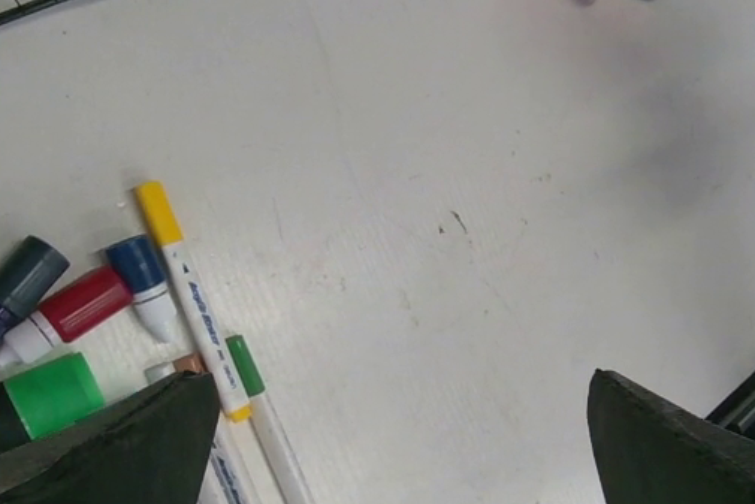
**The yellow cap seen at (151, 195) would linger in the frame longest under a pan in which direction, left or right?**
left

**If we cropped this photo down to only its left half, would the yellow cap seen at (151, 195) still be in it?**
yes

